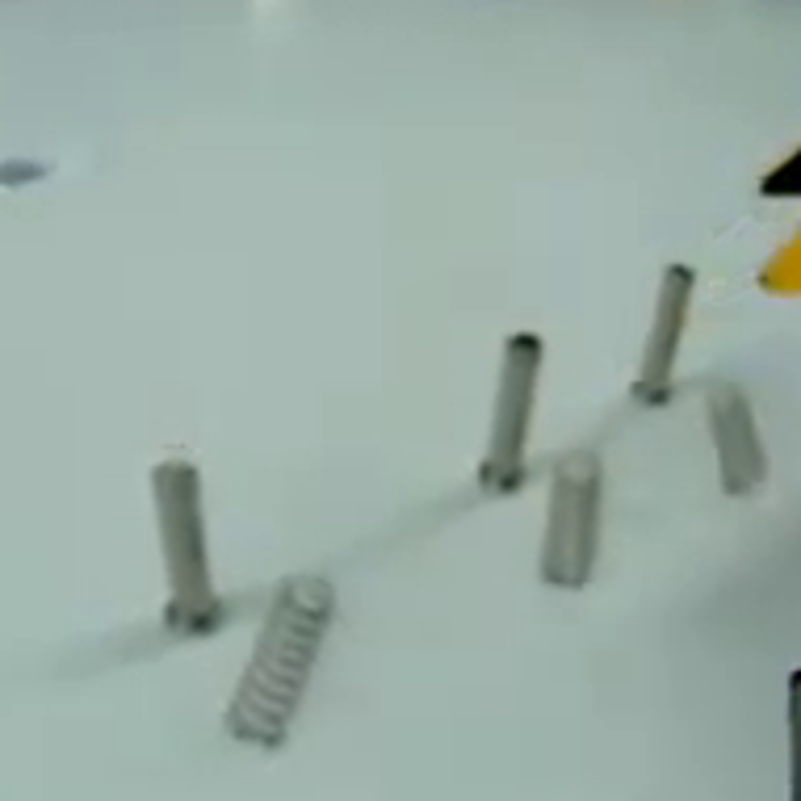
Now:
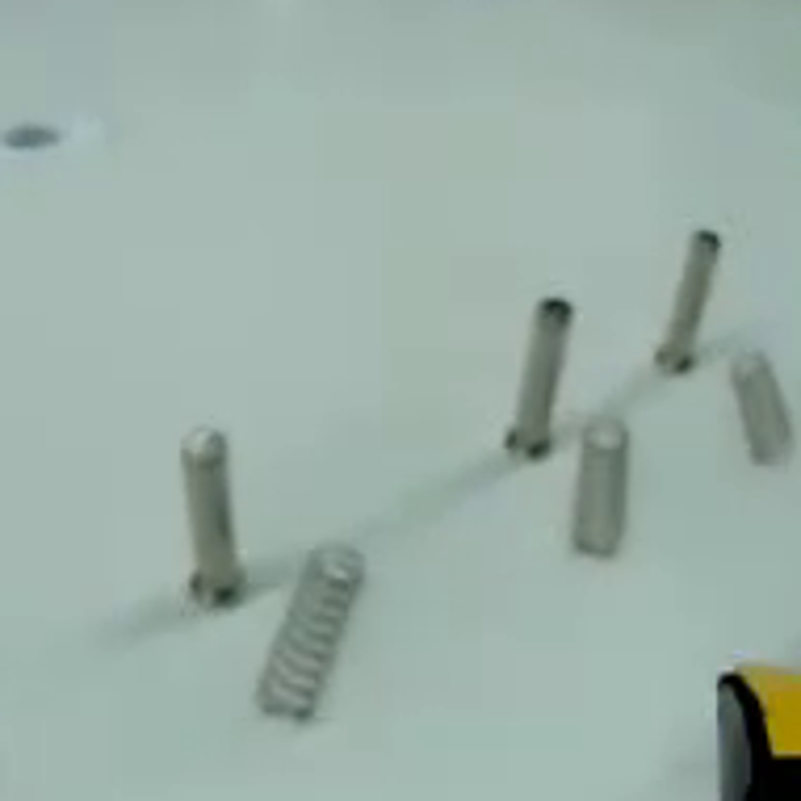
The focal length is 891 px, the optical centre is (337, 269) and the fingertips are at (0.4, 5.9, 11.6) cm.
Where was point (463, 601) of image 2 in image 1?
[434, 630]
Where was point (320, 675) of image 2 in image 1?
[290, 701]
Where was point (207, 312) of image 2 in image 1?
[185, 343]
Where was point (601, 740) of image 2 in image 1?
[573, 766]
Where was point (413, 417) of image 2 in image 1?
[387, 447]
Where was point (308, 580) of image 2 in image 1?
[278, 609]
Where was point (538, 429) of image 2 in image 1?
[510, 463]
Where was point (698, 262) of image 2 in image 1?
[672, 295]
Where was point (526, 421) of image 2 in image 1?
[498, 454]
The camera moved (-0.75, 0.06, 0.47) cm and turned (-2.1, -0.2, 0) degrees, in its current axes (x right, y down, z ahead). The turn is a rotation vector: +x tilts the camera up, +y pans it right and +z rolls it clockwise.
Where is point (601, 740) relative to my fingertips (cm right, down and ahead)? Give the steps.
In image 1: (573, 766)
Lens distortion: too large to triangulate
Depth by eye ~ 20.0 cm
Right of the camera ~ 6.8 cm
Down from the camera ~ 12.2 cm
Offset = (right, down, depth) - fingertips = (6.8, 12.2, 20.0) - (0.4, 5.9, 11.6) = (6.4, 6.3, 8.4) cm
Between the fingers? no
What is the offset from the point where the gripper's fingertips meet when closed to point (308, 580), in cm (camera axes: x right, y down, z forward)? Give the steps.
In image 1: (278, 609)
Lens distortion: large, but it has little effect on this depth
Corrected for the turn = (278, 609) rotated by (2.1, 0.2, 0) degrees = (282, 572)
Disparity in x = 282 - 308 = -26 px
Pixels from centre = 282 - 337 = -55 px
Depth = (focal length * move right - pixels from centre * move ahead) / disparity = (891 * (-0.75) - (-55) * 0.47) / (-26) = (-668.25 - (-25.85)) / (-26) = -642.4 / (-26) = 24.7 cm
Right of the camera ~ -0.8 cm
Down from the camera ~ 9.0 cm
Offset = (right, down, depth) - fingertips = (-0.8, 9.0, 24.7) - (0.4, 5.9, 11.6) = (-1.2, 3.1, 13.1) cm
Between the fingers? no
